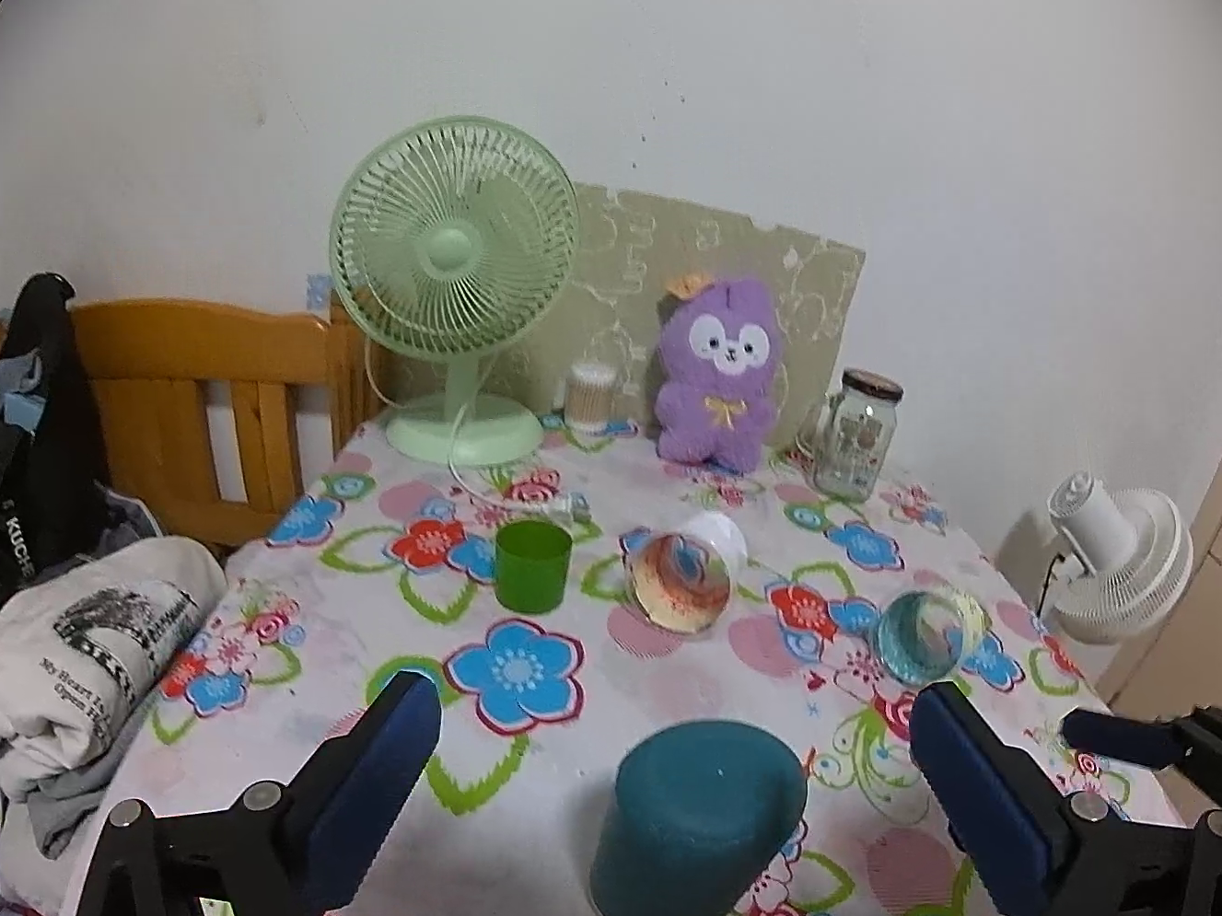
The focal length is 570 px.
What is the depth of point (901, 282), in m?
0.662
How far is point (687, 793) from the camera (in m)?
0.158
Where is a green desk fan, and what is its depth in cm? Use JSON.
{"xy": [453, 239], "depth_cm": 38.4}
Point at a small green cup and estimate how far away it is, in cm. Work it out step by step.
Pixel: (535, 551)
Edges: (531, 614), (534, 519)
Size in the image = sqrt((534 - 531)^2 + (614 - 519)^2) = 95 px
True size ≈ 6.7 cm
Distance from the camera = focal length * true size / size in the image = 570 * 6.7 / 95 = 40.2 cm
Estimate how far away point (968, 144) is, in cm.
56.4
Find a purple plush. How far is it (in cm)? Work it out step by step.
Pixel: (719, 343)
Edges: (665, 370), (774, 378)
Size in the image = sqrt((774 - 665)^2 + (378 - 370)^2) = 109 px
True size ≈ 12.4 cm
Distance from the camera = focal length * true size / size in the image = 570 * 12.4 / 109 = 64.8 cm
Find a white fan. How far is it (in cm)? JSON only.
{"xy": [1128, 539], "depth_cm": 68.2}
